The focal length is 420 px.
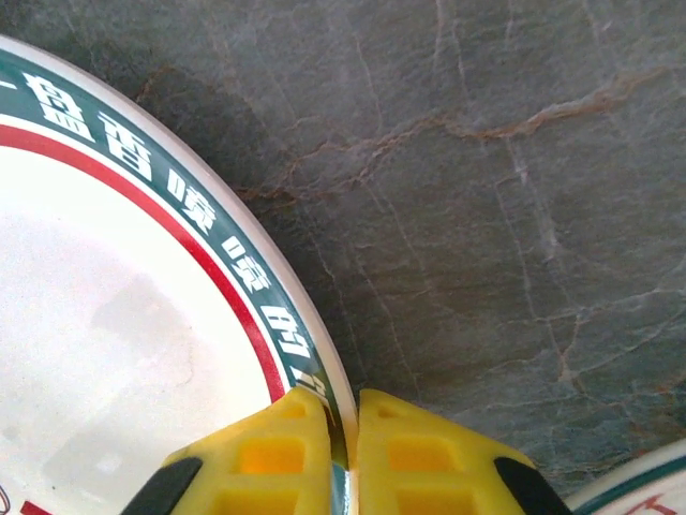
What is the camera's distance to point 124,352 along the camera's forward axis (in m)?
0.113

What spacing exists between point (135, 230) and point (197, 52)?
0.136 feet

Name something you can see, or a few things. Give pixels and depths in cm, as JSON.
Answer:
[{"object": "plate", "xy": [130, 322], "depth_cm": 10.9}]

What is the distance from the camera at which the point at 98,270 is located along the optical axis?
4.13 inches

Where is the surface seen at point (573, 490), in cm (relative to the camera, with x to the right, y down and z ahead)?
(5.3, 5.5, 9.7)

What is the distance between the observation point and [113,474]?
13.0 centimetres

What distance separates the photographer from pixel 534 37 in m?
0.068

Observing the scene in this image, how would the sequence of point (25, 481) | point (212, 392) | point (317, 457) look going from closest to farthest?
point (317, 457) → point (212, 392) → point (25, 481)

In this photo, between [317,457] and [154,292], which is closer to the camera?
[317,457]

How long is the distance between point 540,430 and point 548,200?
53mm

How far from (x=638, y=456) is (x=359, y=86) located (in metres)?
0.097

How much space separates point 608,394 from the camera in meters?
0.086

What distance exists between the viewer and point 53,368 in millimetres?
123

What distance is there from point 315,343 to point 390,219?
2.9 cm

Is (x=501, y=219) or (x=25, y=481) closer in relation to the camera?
(x=501, y=219)

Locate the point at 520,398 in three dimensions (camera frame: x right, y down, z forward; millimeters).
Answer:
(38, 32, 92)

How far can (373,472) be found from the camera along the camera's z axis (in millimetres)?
60

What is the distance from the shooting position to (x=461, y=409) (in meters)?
0.097
